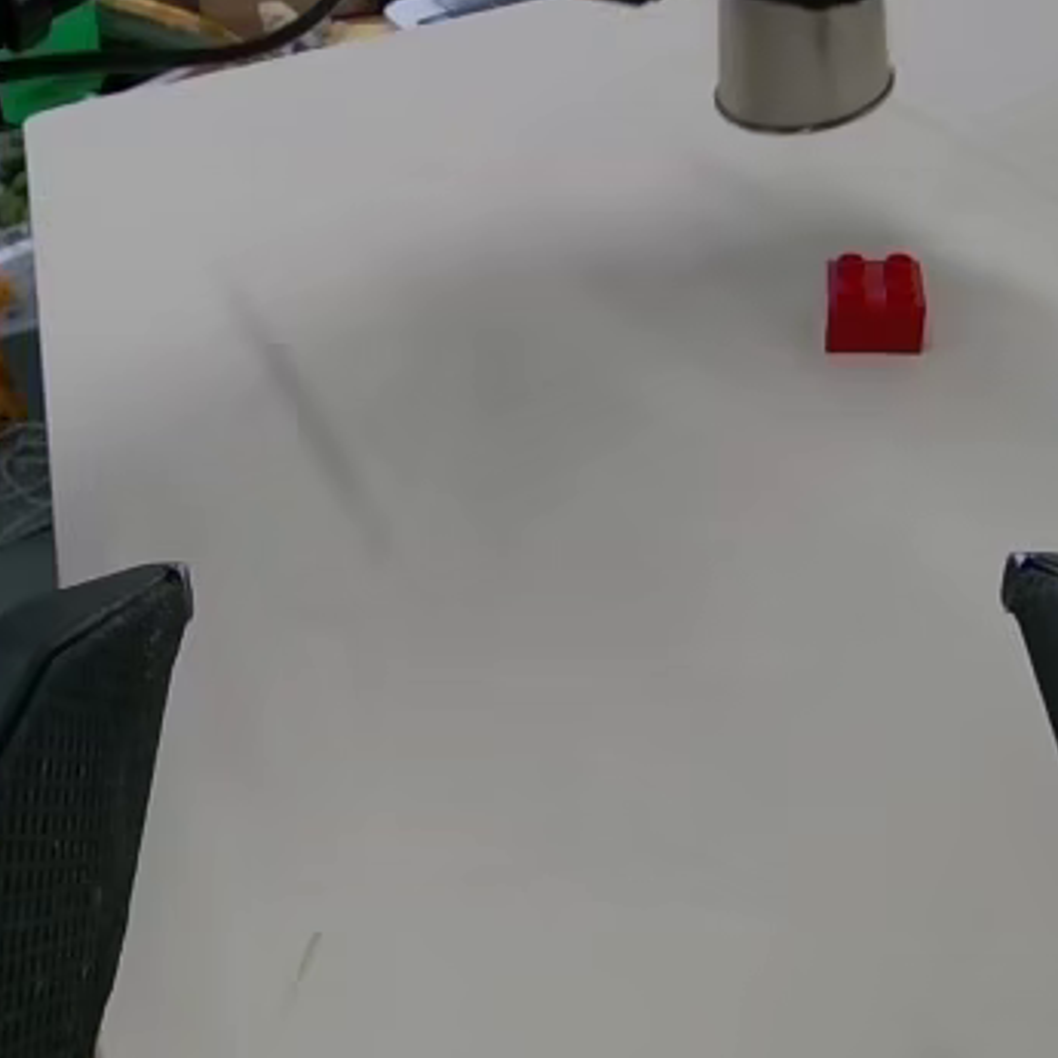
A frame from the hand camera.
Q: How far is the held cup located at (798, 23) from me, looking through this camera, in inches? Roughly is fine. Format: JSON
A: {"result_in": 15}
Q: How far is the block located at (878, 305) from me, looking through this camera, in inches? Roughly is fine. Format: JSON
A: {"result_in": 15}
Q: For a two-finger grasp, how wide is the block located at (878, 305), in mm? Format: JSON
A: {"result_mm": 30}
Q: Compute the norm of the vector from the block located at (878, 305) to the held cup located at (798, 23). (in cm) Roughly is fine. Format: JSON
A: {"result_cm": 9}
